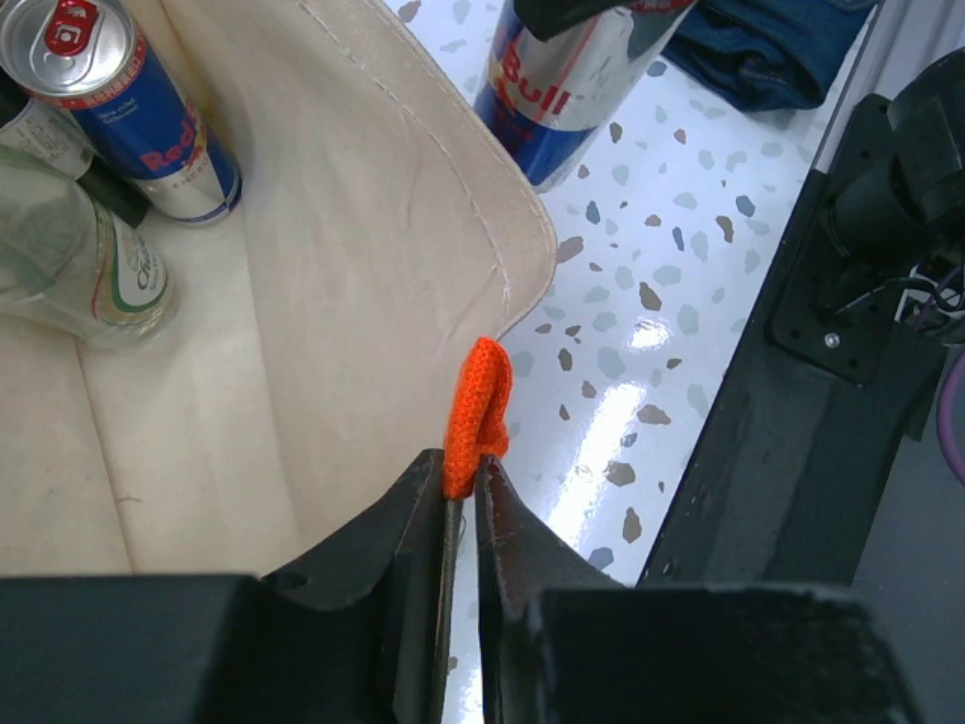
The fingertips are twenty centimetres off the work surface.
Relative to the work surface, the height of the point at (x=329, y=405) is six centimetres.
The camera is thirty-five centimetres above the work surface.
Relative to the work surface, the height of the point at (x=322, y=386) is six centimetres.
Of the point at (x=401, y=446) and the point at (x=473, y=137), the point at (x=401, y=446) is lower.
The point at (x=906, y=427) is zero centimetres above the work surface.
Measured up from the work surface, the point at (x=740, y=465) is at zero centimetres.
